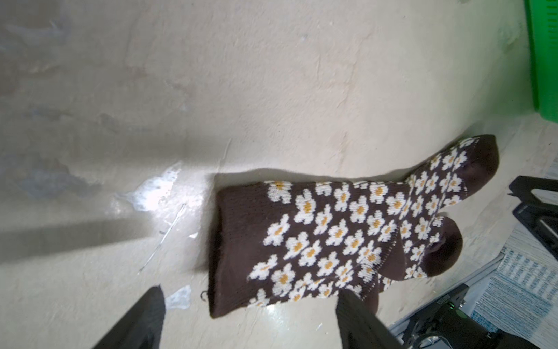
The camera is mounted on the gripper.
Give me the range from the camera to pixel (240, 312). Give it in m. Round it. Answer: 0.16 metres.
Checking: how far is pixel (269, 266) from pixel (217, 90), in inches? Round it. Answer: 4 inches.
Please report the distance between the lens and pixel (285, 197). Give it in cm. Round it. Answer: 14 centimetres.
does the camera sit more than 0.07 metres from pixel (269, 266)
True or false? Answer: True.
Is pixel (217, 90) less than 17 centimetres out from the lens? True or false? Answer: True.
